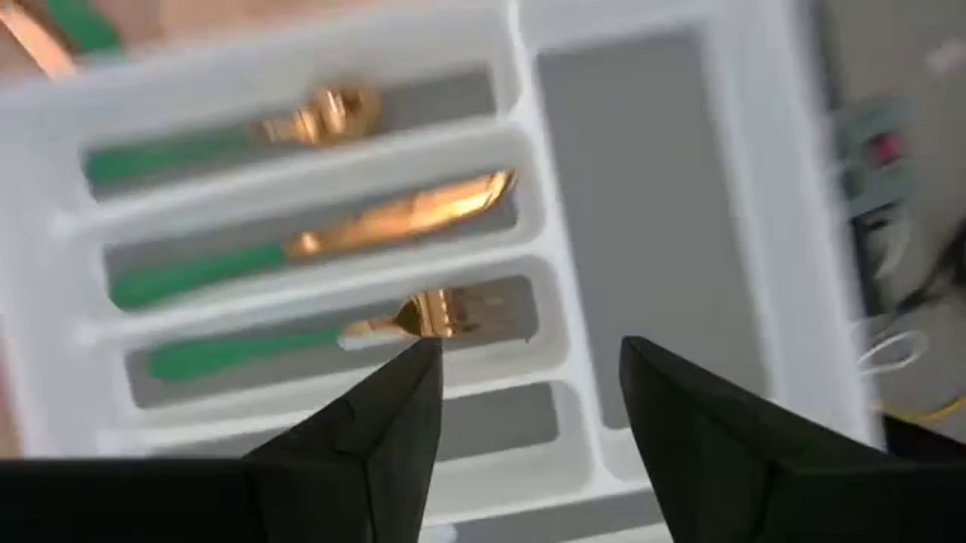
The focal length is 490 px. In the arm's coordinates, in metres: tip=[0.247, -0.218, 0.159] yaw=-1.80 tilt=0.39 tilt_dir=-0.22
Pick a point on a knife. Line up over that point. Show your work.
Knife: at (408, 211)
Going straight down, the gripper lands at: (504, 317)
Error right in the picture ≈ -0.053 m
Error up in the picture ≈ 0.057 m
Picture right, in the arm's axes = (cos(yaw), sin(yaw)) = (cos(-1.80), sin(-1.80)) = (-0.227, -0.974)
Picture up, in the arm's axes = (-sin(yaw), cos(yaw)) = (0.974, -0.227)
Move = error right * picture right + error up * picture up = -0.053 * (-0.227, -0.974) + 0.057 * (0.974, -0.227) = (0.068, 0.039) m
Target = tip + move = (0.247, -0.218) + (0.068, 0.039) = (0.315, -0.179) m
Distance to move = sqrt(0.068^2 + 0.039^2) = 0.078 m
Lined up to begin with (within 0.02 m)? 0.078 >= 0.02, so no
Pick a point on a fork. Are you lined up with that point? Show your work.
Fork: at (436, 314)
Going straight down, the gripper lands at: (504, 317)
Error right in the picture ≈ -0.037 m
Error up in the picture ≈ 0.002 m
Picture right, in the arm's axes = (cos(yaw), sin(yaw)) = (cos(-1.80), sin(-1.80)) = (-0.227, -0.974)
Picture up, in the arm's axes = (-sin(yaw), cos(yaw)) = (0.974, -0.227)
Move = error right * picture right + error up * picture up = -0.037 * (-0.227, -0.974) + 0.002 * (0.974, -0.227) = (0.010, 0.036) m
Target = tip + move = (0.247, -0.218) + (0.010, 0.036) = (0.257, -0.182) m
Distance to move = sqrt(0.010^2 + 0.036^2) = 0.037 m
Lined up (within 0.02 m)? 0.037 >= 0.02, so no
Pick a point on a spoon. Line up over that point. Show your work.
Spoon: at (325, 112)
Going straight down, the gripper lands at: (504, 317)
Error right in the picture ≈ -0.093 m
Error up in the picture ≈ 0.106 m
Picture right, in the arm's axes = (cos(yaw), sin(yaw)) = (cos(-1.80), sin(-1.80)) = (-0.227, -0.974)
Picture up, in the arm's axes = (-sin(yaw), cos(yaw)) = (0.974, -0.227)
Move = error right * picture right + error up * picture up = -0.093 * (-0.227, -0.974) + 0.106 * (0.974, -0.227) = (0.124, 0.067) m
Target = tip + move = (0.247, -0.218) + (0.124, 0.067) = (0.371, -0.151) m
Distance to move = sqrt(0.124^2 + 0.067^2) = 0.141 m
Lined up to begin with (within 0.02 m)? 0.141 >= 0.02, so no
